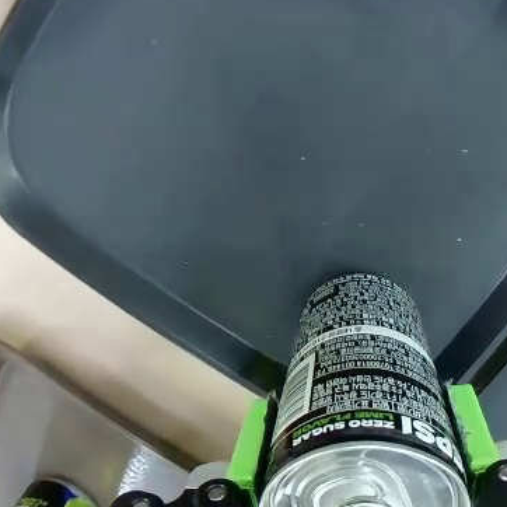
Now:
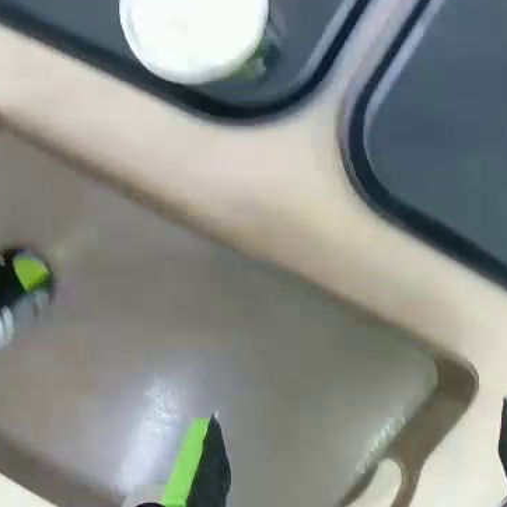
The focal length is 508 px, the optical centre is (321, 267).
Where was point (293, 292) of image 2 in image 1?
out of view
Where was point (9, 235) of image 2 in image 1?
[41, 466]
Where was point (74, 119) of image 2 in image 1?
[129, 372]
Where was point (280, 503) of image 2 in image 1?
out of view
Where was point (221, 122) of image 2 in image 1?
hidden
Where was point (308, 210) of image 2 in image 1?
hidden
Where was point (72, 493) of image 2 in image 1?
out of view
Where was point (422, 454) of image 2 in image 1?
out of view
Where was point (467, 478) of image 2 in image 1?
out of view
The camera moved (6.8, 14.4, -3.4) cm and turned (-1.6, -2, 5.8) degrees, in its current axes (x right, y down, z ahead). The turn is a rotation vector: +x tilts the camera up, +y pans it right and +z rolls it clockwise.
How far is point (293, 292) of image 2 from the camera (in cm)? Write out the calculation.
Same point in image 1: out of view, so can't triangulate
Estimated depth ≈ 31.2 cm
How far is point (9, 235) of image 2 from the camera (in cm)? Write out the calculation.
Same point in image 1: (41, 466)
Lens distortion: too large to triangulate
Estimated depth ≈ 29.6 cm
